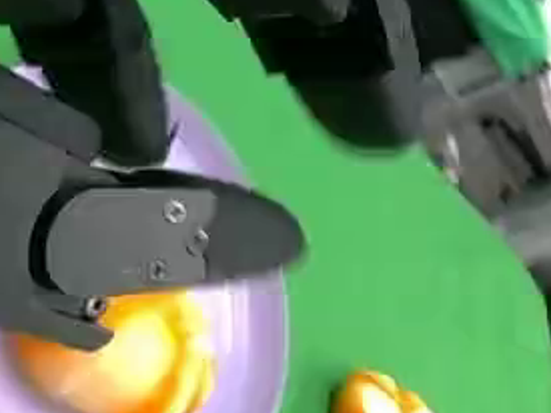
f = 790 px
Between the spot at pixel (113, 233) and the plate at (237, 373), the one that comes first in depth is the spot at pixel (113, 233).
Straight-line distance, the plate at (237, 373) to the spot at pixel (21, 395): 12.3 cm.
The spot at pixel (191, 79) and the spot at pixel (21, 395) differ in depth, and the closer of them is the spot at pixel (21, 395).
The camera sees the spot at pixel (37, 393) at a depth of 29.8 cm.
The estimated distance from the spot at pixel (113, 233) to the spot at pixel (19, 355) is 18.6 cm.
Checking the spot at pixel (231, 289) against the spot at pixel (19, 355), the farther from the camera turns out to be the spot at pixel (231, 289).
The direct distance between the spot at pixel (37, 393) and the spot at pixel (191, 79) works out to 23.7 cm.
